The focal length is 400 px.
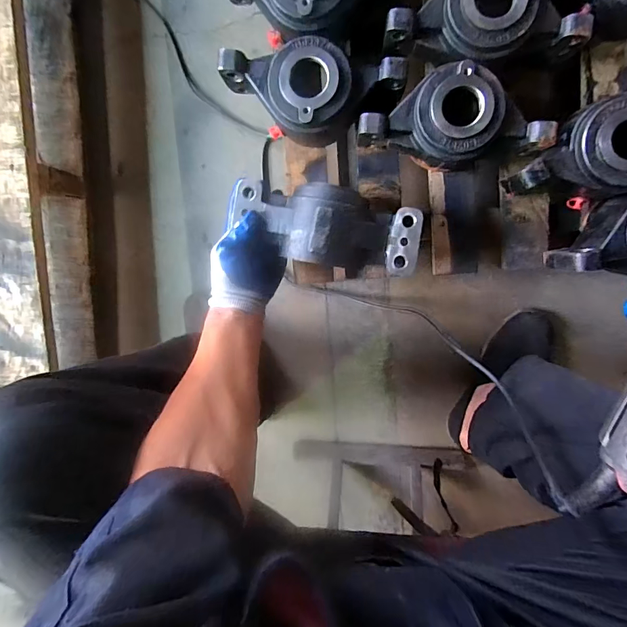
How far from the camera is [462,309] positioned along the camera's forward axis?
2.221ft

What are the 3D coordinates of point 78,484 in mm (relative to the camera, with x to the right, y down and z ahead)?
(-179, 130, 319)

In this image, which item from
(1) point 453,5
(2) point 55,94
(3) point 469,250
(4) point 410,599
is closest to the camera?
(4) point 410,599

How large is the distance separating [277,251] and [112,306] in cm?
40.3

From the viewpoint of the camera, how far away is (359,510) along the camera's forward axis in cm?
75.4

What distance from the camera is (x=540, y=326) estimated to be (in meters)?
0.65

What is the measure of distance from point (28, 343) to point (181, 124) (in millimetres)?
433

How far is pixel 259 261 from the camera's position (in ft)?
1.64

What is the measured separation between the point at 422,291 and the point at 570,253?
24.1 cm

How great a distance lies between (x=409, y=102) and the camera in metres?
0.47

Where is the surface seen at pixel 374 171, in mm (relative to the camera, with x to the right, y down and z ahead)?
(86, -202, 559)

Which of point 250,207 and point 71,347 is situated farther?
point 71,347

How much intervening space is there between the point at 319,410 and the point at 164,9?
738 mm

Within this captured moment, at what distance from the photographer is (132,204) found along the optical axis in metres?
0.72

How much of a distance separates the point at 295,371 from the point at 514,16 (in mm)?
590

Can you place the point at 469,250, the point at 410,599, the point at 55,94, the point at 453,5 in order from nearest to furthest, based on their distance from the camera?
1. the point at 410,599
2. the point at 453,5
3. the point at 469,250
4. the point at 55,94

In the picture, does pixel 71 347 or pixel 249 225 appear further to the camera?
pixel 71 347

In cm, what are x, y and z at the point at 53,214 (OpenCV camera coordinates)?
(-45.6, -17.6, 70.7)

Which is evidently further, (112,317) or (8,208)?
(112,317)

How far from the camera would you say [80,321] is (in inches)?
29.18

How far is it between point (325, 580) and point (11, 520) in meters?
0.22

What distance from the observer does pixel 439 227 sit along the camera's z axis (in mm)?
573

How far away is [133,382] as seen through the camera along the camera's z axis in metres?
0.47
